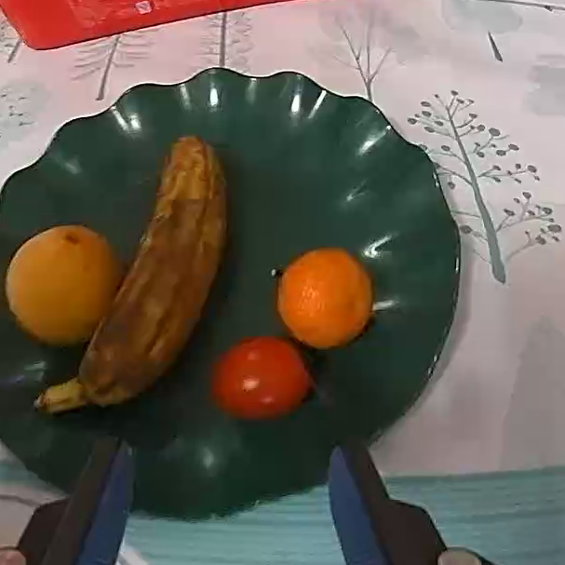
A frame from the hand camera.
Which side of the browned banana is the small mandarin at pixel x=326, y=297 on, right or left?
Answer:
right
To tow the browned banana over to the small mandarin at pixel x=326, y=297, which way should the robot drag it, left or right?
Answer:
right
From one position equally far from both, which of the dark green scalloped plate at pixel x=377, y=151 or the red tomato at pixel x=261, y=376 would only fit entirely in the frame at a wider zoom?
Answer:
the dark green scalloped plate
